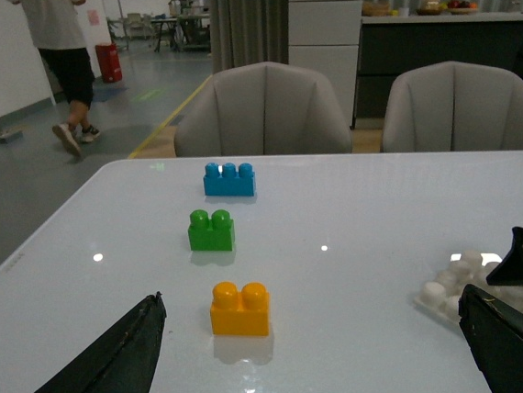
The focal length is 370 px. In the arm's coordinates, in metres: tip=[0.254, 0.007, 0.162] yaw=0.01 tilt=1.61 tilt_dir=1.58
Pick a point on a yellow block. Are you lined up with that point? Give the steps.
Yellow block: at (239, 309)
Going straight down, the gripper lands: below the picture
Error right in the picture ≈ -0.034 m
Error up in the picture ≈ 0.221 m
Picture right, in the arm's axes = (cos(yaw), sin(yaw)) = (cos(0.01), sin(0.01)) = (1.000, 0.010)
Picture up, in the arm's axes = (-sin(yaw), cos(yaw)) = (-0.010, 1.000)
Move = error right × picture right + error up × picture up = -0.034 × (1.000, 0.010) + 0.221 × (-0.010, 1.000) = (-0.036, 0.221) m
Target = tip + move = (0.254, 0.007) + (-0.036, 0.221) = (0.218, 0.228) m
Length of the move = √((-0.036)² + 0.221²) = 0.224 m
Lined up (within 0.02 m)? 0.224 ≥ 0.02, so no
